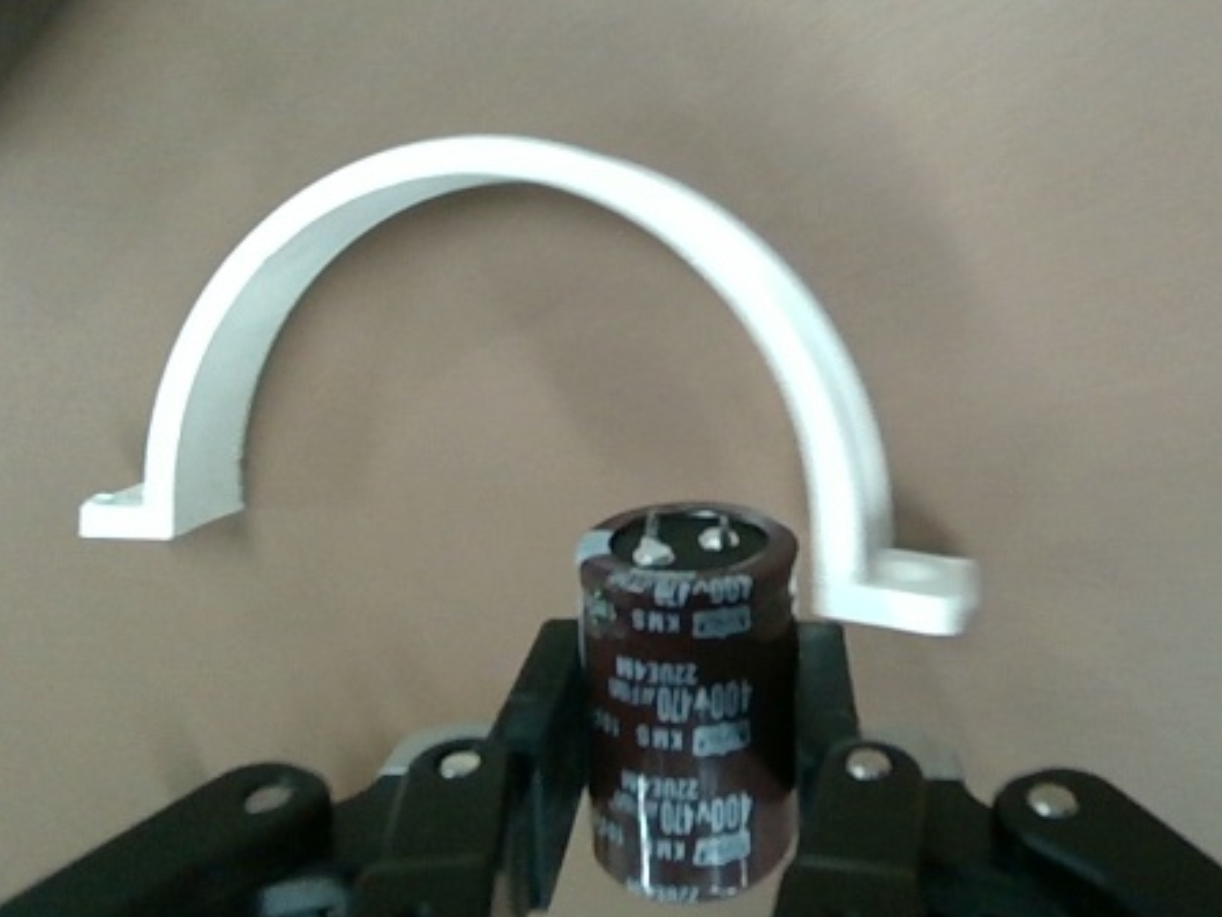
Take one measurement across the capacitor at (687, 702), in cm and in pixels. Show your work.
Physical size ≈ 5.2 cm
Opposite edges: (687, 503), (687, 901)
Apparent size = 901 - 503 = 398 px
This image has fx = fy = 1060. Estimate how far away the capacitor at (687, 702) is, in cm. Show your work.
Distance = focal length × physical size / apparent size = 1060 × 5.2 / 398 = 13.8 cm
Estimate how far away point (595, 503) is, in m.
0.235
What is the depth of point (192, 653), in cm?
26.3
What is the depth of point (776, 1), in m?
0.218
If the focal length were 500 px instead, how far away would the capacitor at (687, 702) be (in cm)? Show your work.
Distance = focal length × physical size / apparent size = 500 × 5.2 / 398 = 6.5 cm
